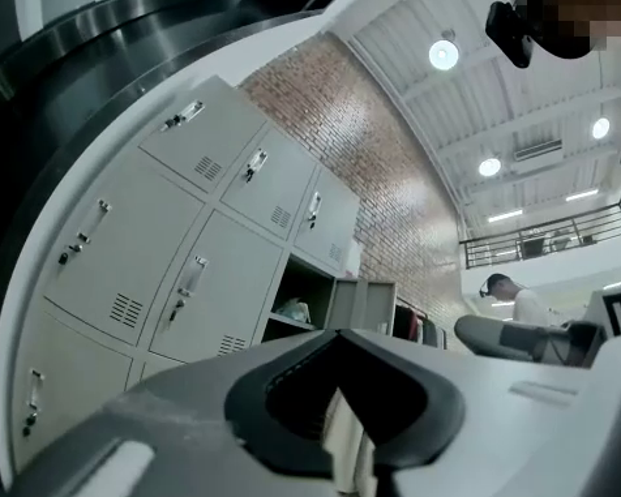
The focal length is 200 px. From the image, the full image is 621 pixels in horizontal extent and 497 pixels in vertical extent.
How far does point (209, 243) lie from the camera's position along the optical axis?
1.733ft

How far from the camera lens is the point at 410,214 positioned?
2.345 meters

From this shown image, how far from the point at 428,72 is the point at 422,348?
4.470 metres

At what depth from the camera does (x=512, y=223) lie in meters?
3.797

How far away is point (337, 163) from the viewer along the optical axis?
158.3 centimetres

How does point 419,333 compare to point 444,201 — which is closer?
point 419,333

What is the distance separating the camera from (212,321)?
501 mm

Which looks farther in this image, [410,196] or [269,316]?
[410,196]

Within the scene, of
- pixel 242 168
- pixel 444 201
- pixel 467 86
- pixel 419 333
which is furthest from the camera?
pixel 444 201

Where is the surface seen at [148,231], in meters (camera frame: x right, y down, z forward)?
(-0.414, -0.034, 0.430)

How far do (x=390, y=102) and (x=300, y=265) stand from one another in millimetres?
3767

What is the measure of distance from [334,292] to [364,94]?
2840 millimetres

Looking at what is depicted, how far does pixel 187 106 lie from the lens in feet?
1.642

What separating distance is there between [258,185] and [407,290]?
1.932m

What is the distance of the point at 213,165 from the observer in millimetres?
554

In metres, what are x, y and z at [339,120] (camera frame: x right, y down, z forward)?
(0.282, -1.293, 1.730)

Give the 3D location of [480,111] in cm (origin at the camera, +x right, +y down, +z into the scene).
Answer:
(333.6, -264.7, 250.0)

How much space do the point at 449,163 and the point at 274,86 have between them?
4285 mm

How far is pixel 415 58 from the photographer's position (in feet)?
7.422

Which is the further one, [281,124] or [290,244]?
[281,124]

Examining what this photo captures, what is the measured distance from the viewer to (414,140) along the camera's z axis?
10.344ft

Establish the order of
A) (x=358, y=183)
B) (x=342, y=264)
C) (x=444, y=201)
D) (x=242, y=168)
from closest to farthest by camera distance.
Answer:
(x=242, y=168)
(x=342, y=264)
(x=358, y=183)
(x=444, y=201)

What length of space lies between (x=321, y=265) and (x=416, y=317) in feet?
2.590
